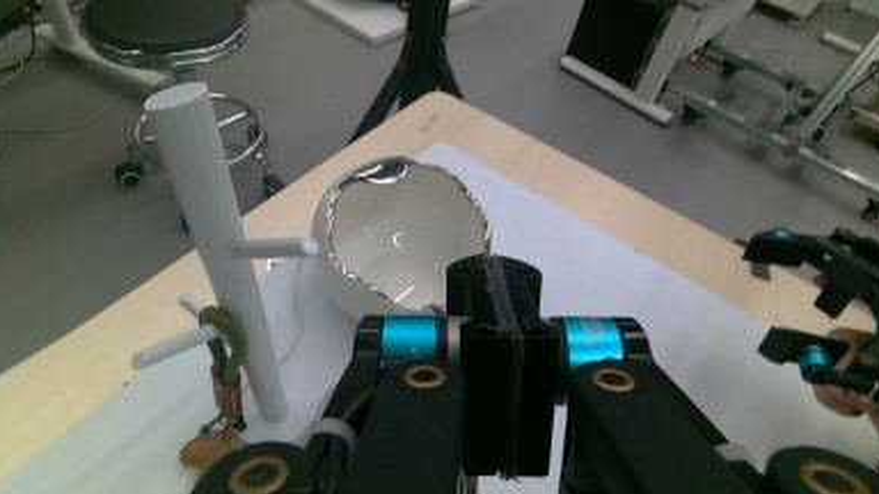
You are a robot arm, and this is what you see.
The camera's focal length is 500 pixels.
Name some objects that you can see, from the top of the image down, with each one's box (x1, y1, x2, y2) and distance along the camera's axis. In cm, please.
black tripod stand: [350, 0, 462, 142], 134.4 cm
white peg stand: [144, 82, 288, 421], 16.0 cm
white ceramic bowl: [314, 158, 490, 320], 40.7 cm
green cord keychain: [181, 306, 247, 478], 32.3 cm

